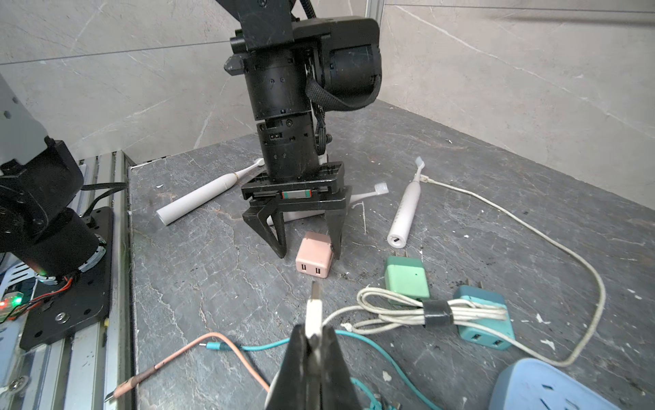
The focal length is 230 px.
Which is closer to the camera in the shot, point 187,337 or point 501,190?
point 187,337

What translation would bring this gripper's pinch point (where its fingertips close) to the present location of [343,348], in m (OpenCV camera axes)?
(0.026, 0.079, 0.128)

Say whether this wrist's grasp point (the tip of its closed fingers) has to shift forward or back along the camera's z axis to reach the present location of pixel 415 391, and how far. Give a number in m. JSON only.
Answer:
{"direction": "forward", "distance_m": 0.103}

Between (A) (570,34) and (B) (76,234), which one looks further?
(A) (570,34)

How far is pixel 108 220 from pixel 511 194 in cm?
64.1

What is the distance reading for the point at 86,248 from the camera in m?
0.279

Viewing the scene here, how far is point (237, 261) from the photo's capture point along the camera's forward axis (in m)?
0.298

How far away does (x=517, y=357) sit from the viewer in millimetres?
217

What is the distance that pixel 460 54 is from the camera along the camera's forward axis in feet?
1.769

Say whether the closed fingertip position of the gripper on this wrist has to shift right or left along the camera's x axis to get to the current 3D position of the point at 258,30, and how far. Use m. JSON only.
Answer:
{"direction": "left", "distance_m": 0.040}

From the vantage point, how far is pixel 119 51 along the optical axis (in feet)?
1.464

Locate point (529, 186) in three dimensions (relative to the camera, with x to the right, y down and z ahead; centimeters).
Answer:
(37.4, -3.1, 39.9)

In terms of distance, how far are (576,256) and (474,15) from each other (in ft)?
1.597

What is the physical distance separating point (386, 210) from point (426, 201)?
72mm

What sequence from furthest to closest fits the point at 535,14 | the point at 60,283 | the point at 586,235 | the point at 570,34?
the point at 535,14, the point at 570,34, the point at 586,235, the point at 60,283

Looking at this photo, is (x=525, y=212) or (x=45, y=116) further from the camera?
(x=45, y=116)

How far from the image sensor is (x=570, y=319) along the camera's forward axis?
0.788 feet

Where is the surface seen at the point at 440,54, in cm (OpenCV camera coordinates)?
(31.4, -35.3, 57.5)

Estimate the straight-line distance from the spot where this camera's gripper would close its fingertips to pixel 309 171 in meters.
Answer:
0.145

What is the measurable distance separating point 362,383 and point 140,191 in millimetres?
444

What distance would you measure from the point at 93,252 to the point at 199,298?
0.505 feet

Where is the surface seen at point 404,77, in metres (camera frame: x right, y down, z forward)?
(0.265, -0.353, 0.678)

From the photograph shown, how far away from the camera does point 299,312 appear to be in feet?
0.819

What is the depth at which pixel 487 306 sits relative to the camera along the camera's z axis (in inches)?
8.82

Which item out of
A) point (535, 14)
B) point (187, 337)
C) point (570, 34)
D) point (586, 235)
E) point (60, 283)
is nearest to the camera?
point (187, 337)

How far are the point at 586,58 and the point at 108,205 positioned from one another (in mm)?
826

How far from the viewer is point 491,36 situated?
0.480 metres
